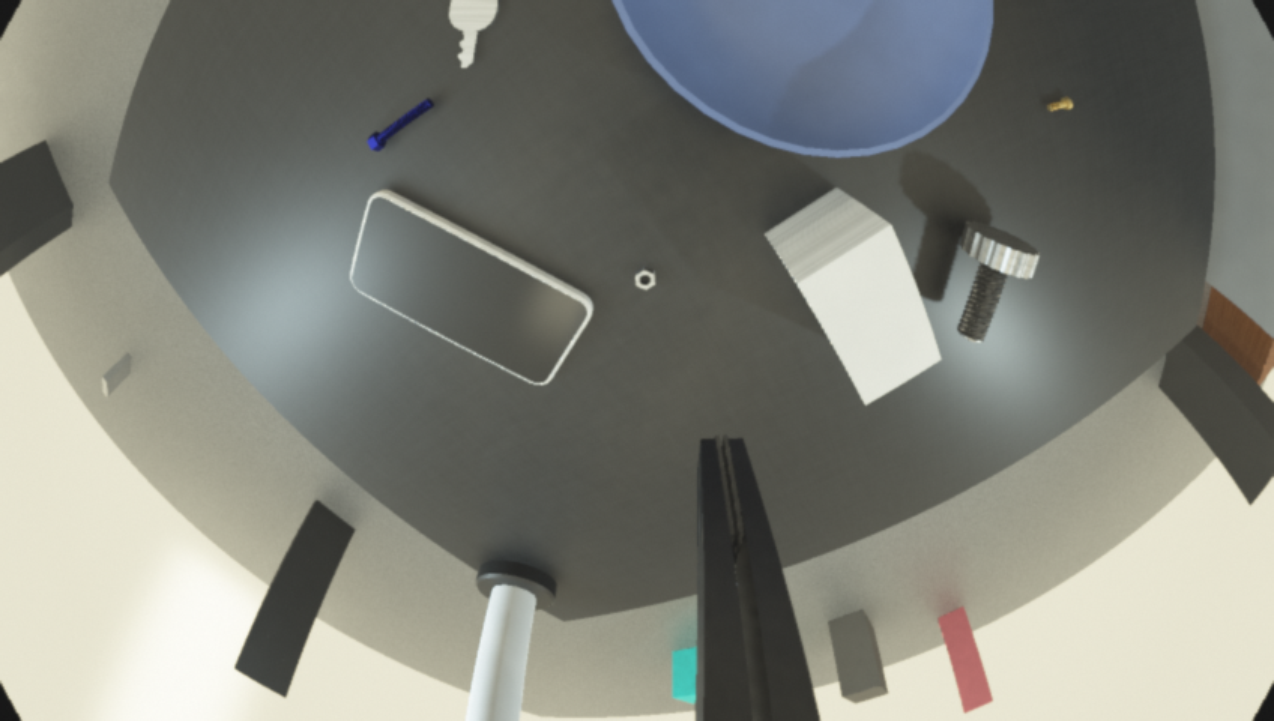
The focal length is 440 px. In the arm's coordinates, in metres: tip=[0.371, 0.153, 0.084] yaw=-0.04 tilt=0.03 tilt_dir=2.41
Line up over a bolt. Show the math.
Bolt: pixel (987, 278)
Spot straight below the gripper: (691, 279)
Error right in the picture ≈ 0.166 m
Error up in the picture ≈ 0.023 m
Picture right, in the arm's axes = (cos(yaw), sin(yaw)) = (cos(-0.04), sin(-0.04)) = (0.999, -0.040)
Picture up, in the arm's axes = (-sin(yaw), cos(yaw)) = (0.040, 0.999)
Move = error right × picture right + error up × picture up = 0.166 × (0.999, -0.040) + 0.023 × (0.040, 0.999) = (0.167, 0.016) m
Target = tip + move = (0.371, 0.153) + (0.167, 0.016) = (0.538, 0.169) m
Distance to move = √(0.167² + 0.016²) = 0.168 m
Lined up before the move (within 0.02 m)? 0.168 ≥ 0.02, so no
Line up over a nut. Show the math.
Nut: pixel (642, 283)
Spot straight below the gripper: (691, 279)
Error right in the picture ≈ -0.026 m
Error up in the picture ≈ -0.001 m
Picture right, in the arm's axes = (cos(yaw), sin(yaw)) = (cos(-0.04), sin(-0.04)) = (0.999, -0.040)
Picture up, in the arm's axes = (-sin(yaw), cos(yaw)) = (0.040, 0.999)
Move = error right × picture right + error up × picture up = -0.026 × (0.999, -0.040) + (-0.001) × (0.040, 0.999) = (-0.026, 0.000) m
Target = tip + move = (0.371, 0.153) + (-0.026, 0.000) = (0.345, 0.153) m
Distance to move = √((-0.026)² + 0.000²) = 0.026 m
Lined up before the move (within 0.02 m)? 0.026 ≥ 0.02, so no
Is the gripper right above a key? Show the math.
Key: pixel (472, 23)
Spot straight below the gripper: (691, 279)
Error right in the picture ≈ -0.102 m
Error up in the picture ≈ 0.140 m
Picture right, in the arm's axes = (cos(yaw), sin(yaw)) = (cos(-0.04), sin(-0.04)) = (0.999, -0.040)
Picture up, in the arm's axes = (-sin(yaw), cos(yaw)) = (0.040, 0.999)
Move = error right × picture right + error up × picture up = -0.102 × (0.999, -0.040) + 0.140 × (0.040, 0.999) = (-0.096, 0.144) m
Target = tip + move = (0.371, 0.153) + (-0.096, 0.144) = (0.275, 0.297) m
Distance to move = √((-0.096)² + 0.144²) = 0.173 m
Lined up (within 0.02 m)? 0.173 ≥ 0.02, so no
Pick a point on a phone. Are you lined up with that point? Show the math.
Phone: pixel (466, 289)
Spot straight below the gripper: (691, 279)
Error right in the picture ≈ -0.123 m
Error up in the picture ≈ 0.001 m
Picture right, in the arm's axes = (cos(yaw), sin(yaw)) = (cos(-0.04), sin(-0.04)) = (0.999, -0.040)
Picture up, in the arm's axes = (-sin(yaw), cos(yaw)) = (0.040, 0.999)
Move = error right × picture right + error up × picture up = -0.123 × (0.999, -0.040) + 0.001 × (0.040, 0.999) = (-0.123, 0.006) m
Target = tip + move = (0.371, 0.153) + (-0.123, 0.006) = (0.248, 0.159) m
Distance to move = √((-0.123)² + 0.006²) = 0.123 m
Lined up (within 0.02 m)? 0.123 ≥ 0.02, so no
